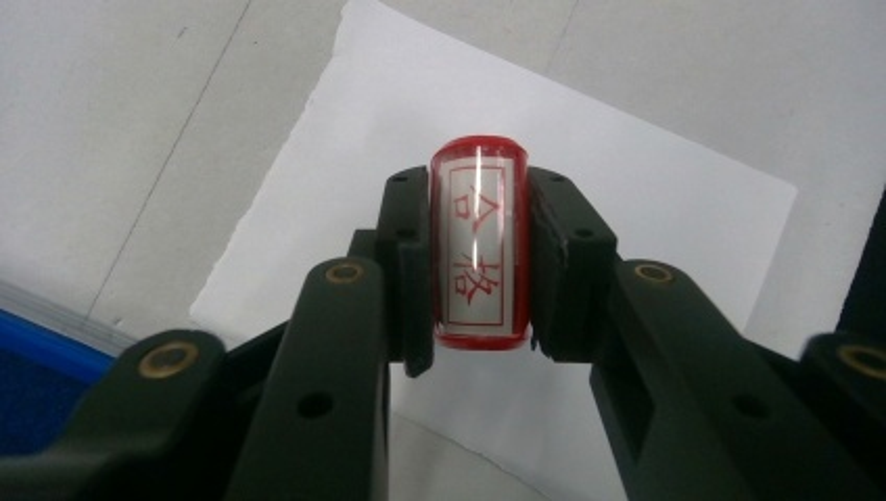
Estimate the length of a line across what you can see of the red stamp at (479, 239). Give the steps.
Physical size ≈ 4.8 cm
Edges: (477, 136), (483, 349)
Apparent size = √((483 - 477)² + (349 - 136)²) = 213 px
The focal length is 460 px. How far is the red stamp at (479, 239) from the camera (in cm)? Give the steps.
Depth = focal length × physical size / apparent size = 460 × 4.8 / 213 = 10.4 cm
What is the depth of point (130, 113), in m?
0.133
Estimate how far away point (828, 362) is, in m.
0.061
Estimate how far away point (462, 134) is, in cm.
13.5
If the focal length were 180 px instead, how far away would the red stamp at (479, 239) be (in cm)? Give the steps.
Depth = focal length × physical size / apparent size = 180 × 4.8 / 213 = 4.1 cm
